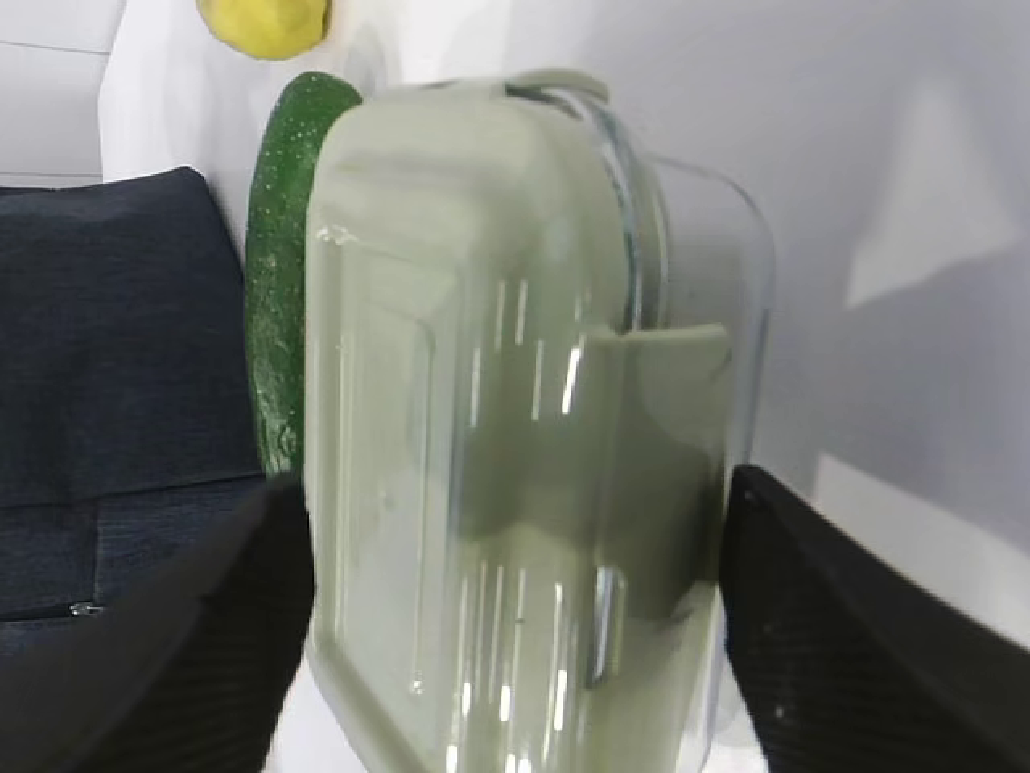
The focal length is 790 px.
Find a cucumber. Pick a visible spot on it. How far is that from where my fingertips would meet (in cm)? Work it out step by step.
Where the fingertips would meet: pixel (511, 523), depth: about 12.1 cm
Cucumber: pixel (287, 242), depth: about 27.4 cm
Forward = object depth - fingertip depth = 27.4 - 12.1 = 15.3 cm
Right of the fingertips: about -7.9 cm
Down from the fingertips: about -6.6 cm
Total distance = sqrt(forward^2 + right^2 + down^2) = sqrt(15.3^2 + (-7.9)^2 + (-6.6)^2) = 18.4 cm
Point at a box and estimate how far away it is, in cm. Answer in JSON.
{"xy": [482, 322], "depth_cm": 10.7}
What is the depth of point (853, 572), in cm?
8.8
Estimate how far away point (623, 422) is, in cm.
10.2
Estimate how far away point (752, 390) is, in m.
0.153
